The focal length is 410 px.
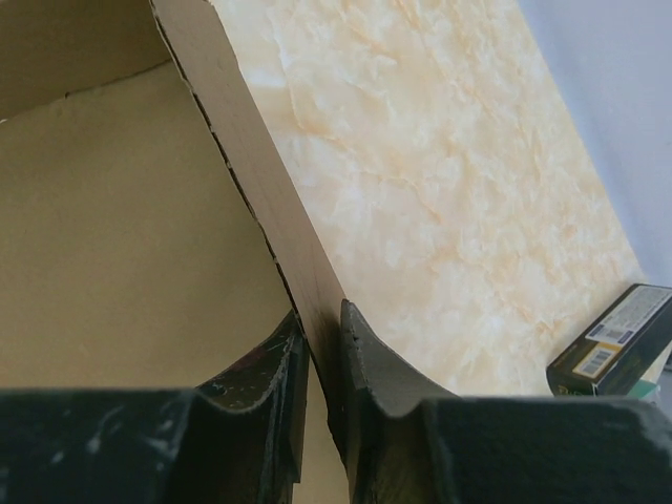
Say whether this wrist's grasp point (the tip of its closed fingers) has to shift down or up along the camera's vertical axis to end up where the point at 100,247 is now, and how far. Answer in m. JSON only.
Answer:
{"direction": "up", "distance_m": 0.024}

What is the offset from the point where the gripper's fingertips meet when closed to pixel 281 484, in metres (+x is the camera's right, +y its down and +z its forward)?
(-0.005, 0.016, -0.085)

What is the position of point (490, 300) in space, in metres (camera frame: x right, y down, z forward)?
(0.136, 0.040, 0.361)

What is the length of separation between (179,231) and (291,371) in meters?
0.121

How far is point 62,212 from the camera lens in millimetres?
181

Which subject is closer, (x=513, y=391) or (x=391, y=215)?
(x=391, y=215)

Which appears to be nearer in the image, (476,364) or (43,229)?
(43,229)

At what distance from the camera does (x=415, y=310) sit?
1.043 ft

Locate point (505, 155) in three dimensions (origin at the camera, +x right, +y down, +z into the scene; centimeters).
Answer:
(15.1, -8.8, 36.4)

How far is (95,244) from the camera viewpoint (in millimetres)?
180

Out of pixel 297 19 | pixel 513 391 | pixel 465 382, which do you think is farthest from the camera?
pixel 513 391

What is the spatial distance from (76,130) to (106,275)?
0.067m

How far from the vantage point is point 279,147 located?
0.258m

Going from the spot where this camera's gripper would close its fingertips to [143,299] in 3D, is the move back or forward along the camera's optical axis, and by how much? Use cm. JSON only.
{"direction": "forward", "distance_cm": 3.3}

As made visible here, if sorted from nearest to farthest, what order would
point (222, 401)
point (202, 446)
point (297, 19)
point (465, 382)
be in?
point (202, 446)
point (222, 401)
point (297, 19)
point (465, 382)

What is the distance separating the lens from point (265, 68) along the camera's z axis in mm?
252

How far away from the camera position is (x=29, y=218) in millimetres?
180

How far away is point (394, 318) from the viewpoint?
308 millimetres

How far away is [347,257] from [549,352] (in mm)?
256

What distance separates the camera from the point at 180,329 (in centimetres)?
18.5

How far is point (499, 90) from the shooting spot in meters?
0.357

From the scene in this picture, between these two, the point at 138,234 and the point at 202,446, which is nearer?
the point at 202,446

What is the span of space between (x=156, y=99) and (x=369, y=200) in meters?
0.154

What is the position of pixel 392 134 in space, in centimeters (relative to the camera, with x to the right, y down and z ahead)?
(4.1, -8.8, 30.1)

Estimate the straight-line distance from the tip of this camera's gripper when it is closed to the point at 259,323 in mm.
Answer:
53

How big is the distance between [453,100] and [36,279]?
304mm

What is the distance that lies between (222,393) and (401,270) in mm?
248
